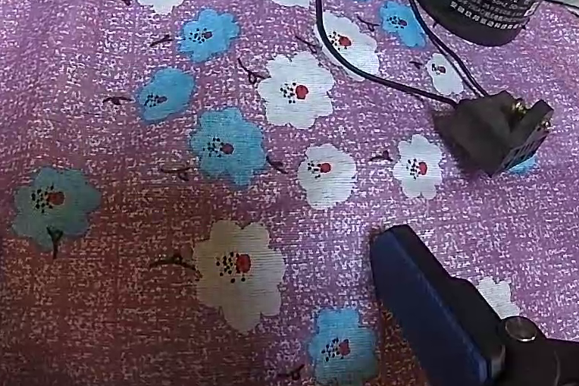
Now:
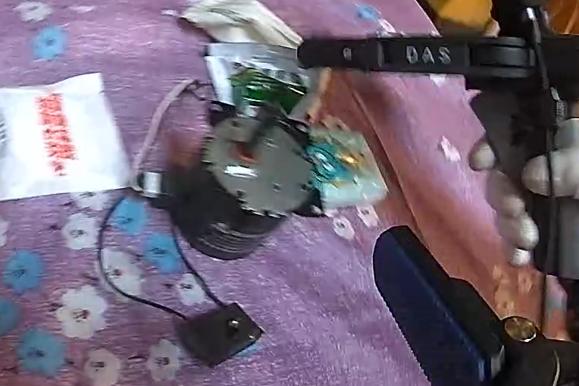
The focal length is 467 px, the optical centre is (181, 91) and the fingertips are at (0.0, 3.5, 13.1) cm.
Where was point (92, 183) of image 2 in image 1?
out of view
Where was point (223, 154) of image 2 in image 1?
out of view
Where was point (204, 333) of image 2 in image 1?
[478, 119]
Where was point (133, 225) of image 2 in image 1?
out of view
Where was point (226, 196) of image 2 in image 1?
out of view
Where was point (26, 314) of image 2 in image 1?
[211, 87]
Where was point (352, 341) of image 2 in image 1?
out of view
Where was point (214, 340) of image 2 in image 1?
[494, 129]
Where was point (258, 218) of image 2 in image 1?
out of view
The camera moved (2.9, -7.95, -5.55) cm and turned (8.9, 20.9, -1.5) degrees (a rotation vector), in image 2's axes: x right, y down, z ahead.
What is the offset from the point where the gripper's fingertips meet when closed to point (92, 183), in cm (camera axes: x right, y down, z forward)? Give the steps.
Same point in image 1: out of view, so can't triangulate
Estimated depth: about 23.9 cm
Right of the camera: about -4.7 cm
Down from the camera: about 4.8 cm
Offset = (right, down, depth) - fingertips = (-4.7, 4.8, 23.9) - (0.0, 3.5, 13.1) = (-4.7, 1.3, 10.8) cm
Between the fingers? no
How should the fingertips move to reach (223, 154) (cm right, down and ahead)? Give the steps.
Same point in image 1: out of view, so can't triangulate
Estimated depth: about 21.4 cm
Right of the camera = (x - centre x) * depth / focal length = (223 - 181) * 21.4 / 467 = 1.9 cm
Down from the camera = (y - centre y) * depth / focal length = (154 - 91) * 21.4 / 467 = 2.9 cm
Offset = (right, down, depth) - fingertips = (1.9, 2.9, 21.4) - (0.0, 3.5, 13.1) = (1.9, -0.6, 8.3) cm
Between the fingers? no
